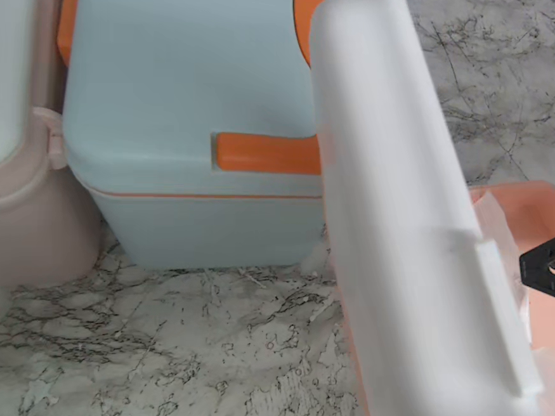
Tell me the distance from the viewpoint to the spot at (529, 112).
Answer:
49.1 centimeters
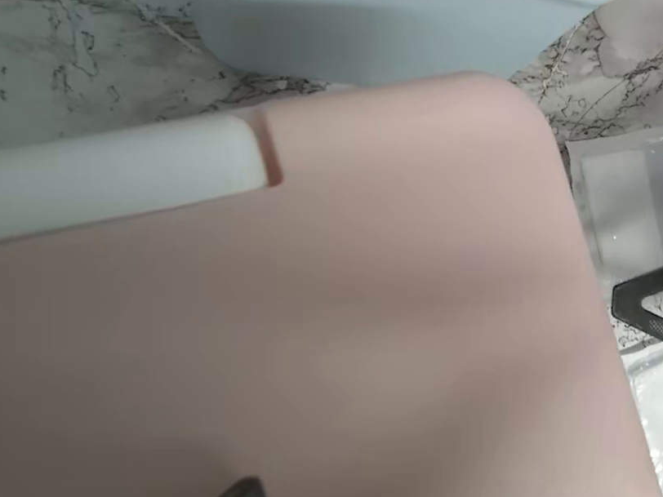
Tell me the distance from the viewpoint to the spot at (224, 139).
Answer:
11.6 centimeters
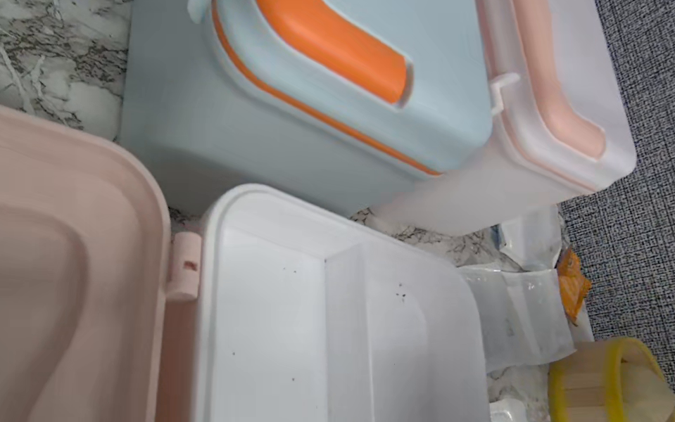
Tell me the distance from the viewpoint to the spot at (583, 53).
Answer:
41.1 centimeters
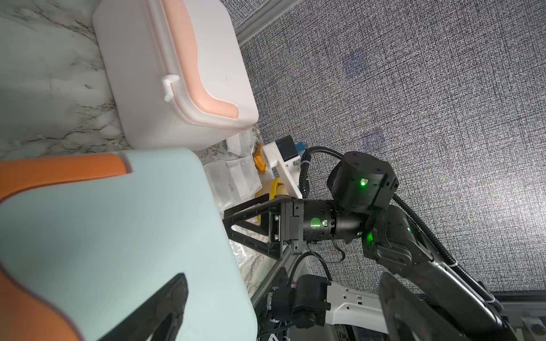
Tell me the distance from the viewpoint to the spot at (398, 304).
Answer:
7.7 centimeters
